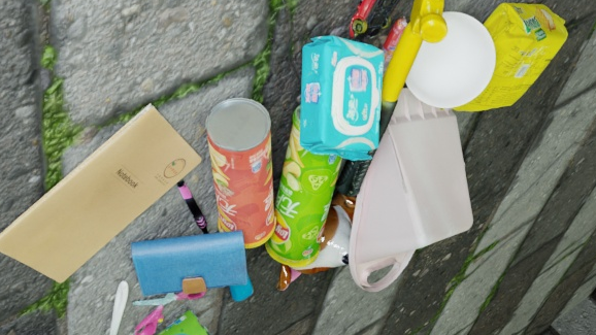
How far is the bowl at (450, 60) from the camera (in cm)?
118.9
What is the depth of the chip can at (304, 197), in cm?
116.3
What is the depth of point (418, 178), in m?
1.225
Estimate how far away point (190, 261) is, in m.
1.107
